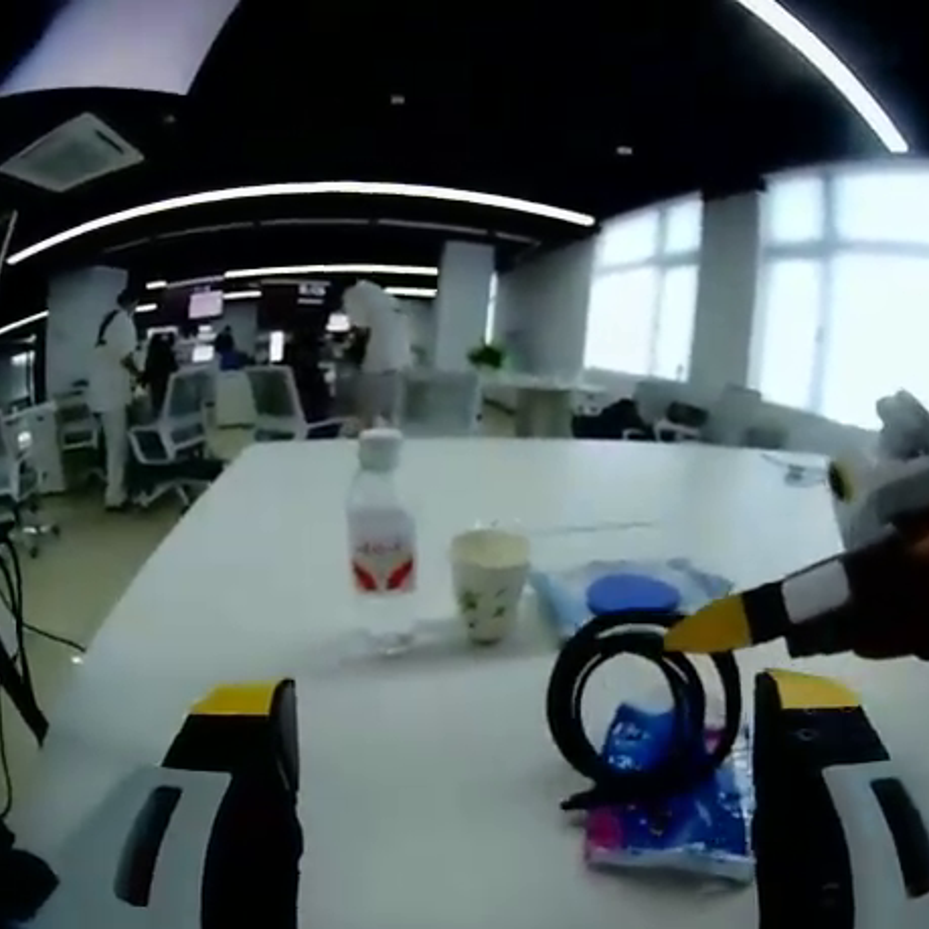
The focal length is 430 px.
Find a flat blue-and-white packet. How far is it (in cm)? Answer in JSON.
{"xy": [632, 594], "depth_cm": 42.9}
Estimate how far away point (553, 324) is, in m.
5.24
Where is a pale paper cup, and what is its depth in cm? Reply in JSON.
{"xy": [488, 583], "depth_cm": 33.0}
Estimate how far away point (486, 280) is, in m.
5.25
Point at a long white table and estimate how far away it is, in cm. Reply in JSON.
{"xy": [430, 808], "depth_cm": 19.8}
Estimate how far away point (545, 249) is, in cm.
524.8
